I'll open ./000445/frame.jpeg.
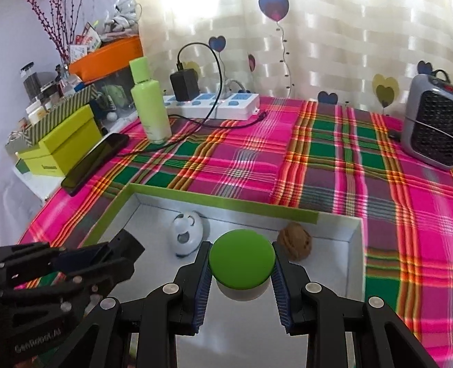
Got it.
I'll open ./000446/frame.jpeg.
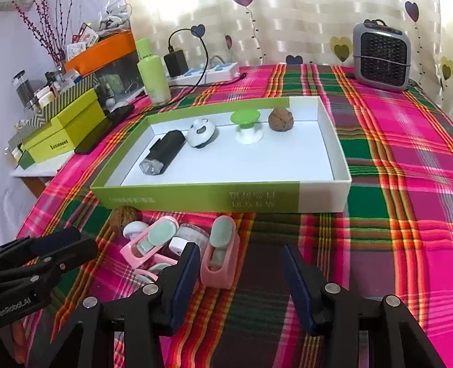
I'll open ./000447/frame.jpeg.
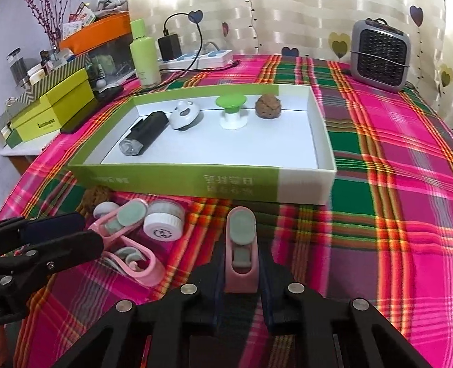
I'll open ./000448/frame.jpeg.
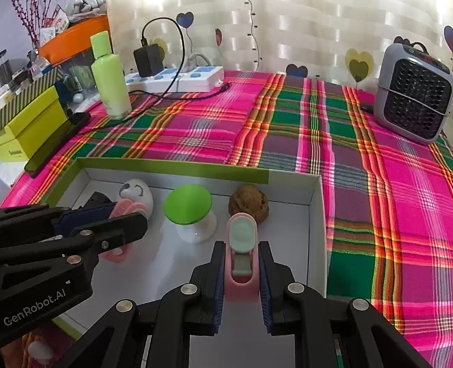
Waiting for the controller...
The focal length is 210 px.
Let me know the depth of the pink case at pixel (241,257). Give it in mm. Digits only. 105
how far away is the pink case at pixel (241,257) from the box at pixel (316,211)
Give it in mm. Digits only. 63
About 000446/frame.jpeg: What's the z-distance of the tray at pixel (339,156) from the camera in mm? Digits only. 153
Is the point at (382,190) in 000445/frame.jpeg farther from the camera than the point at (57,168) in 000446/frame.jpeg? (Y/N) N
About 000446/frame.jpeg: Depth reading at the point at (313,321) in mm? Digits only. 58
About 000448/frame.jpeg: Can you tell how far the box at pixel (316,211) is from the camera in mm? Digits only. 133
